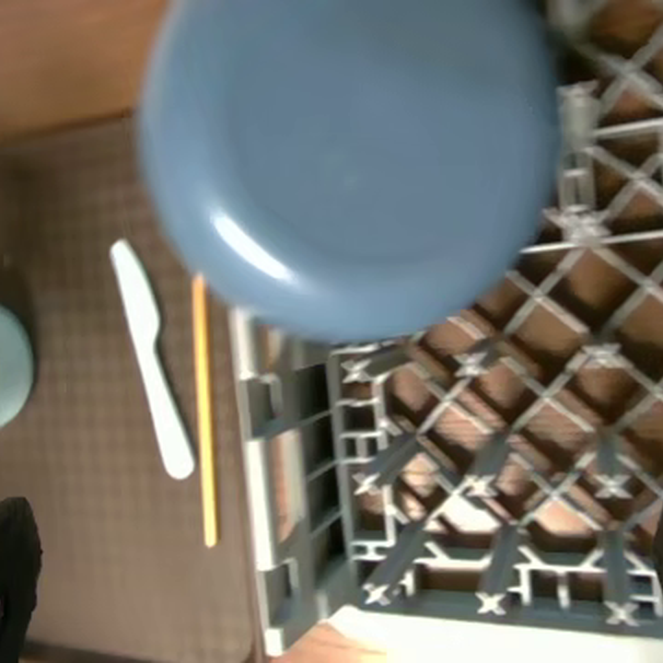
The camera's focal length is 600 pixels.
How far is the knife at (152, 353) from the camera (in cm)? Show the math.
Physical span ≈ 17.3 cm
Opposite edges: (124, 240), (183, 478)
Apparent span = √((183 − 124)² + (478 − 240)²) = 245 px
Distance = focal length × physical span ÷ apparent span = 600 × 17.3 ÷ 245 = 42.4 cm
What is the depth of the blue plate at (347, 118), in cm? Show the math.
Physical span ≈ 17.5 cm
Opposite edges: (144, 170), (555, 170)
Apparent span = 555 − 144 = 411 px
Distance = focal length × physical span ÷ apparent span = 600 × 17.5 ÷ 411 = 25.5 cm
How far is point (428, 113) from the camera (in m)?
0.242
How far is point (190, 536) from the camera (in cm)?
42.0
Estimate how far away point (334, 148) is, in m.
0.237
